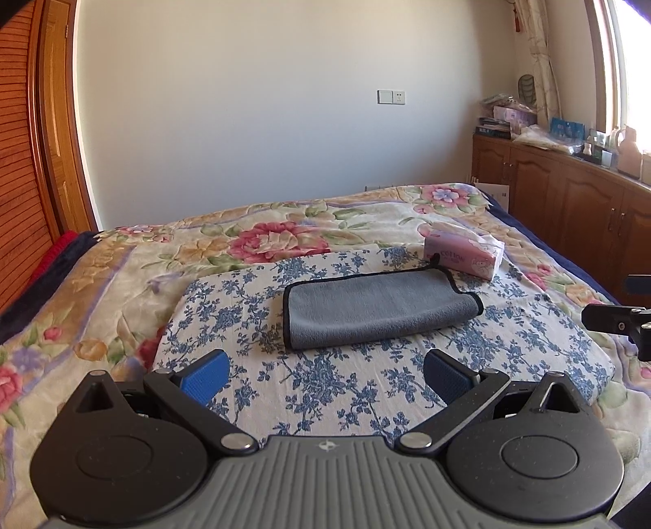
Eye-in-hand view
The z-distance from the camera to the spot at pixel (x=163, y=123) is 1.37 meters.
The range from the camera to the spot at pixel (x=281, y=122) is 1.51 meters.
Of the pair the spot at pixel (x=369, y=30) and the spot at pixel (x=446, y=215), the one farther out is the spot at pixel (x=369, y=30).
Between the spot at pixel (x=501, y=62) and the spot at pixel (x=472, y=361), the greater distance from the camera belongs to the spot at pixel (x=501, y=62).
The camera is separated from the spot at pixel (x=463, y=105) by 1.57 meters.
The vector from the spot at pixel (x=446, y=215) to the spot at pixel (x=472, y=361) has a length of 0.67 meters.
